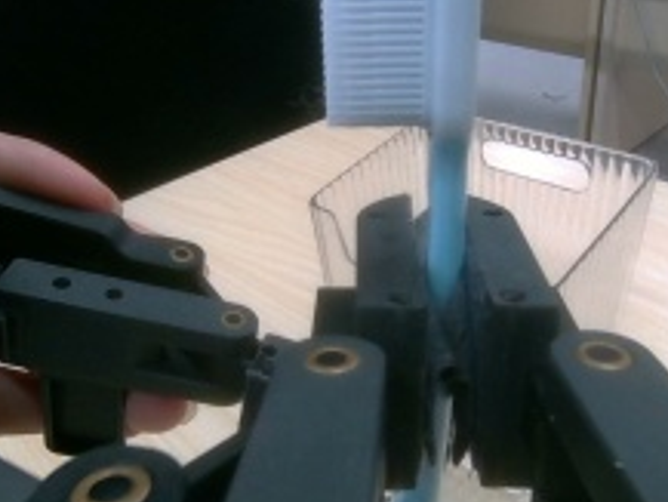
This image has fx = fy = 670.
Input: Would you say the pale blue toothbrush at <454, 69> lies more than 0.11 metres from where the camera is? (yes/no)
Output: no
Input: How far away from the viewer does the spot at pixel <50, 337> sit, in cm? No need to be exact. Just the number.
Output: 14
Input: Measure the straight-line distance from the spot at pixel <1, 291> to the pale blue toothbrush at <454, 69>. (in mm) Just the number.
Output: 98
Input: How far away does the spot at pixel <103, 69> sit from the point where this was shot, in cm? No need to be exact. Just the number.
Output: 91
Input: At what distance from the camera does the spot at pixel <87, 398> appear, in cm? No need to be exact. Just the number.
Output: 15
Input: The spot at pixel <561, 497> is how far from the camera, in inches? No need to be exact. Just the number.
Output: 3
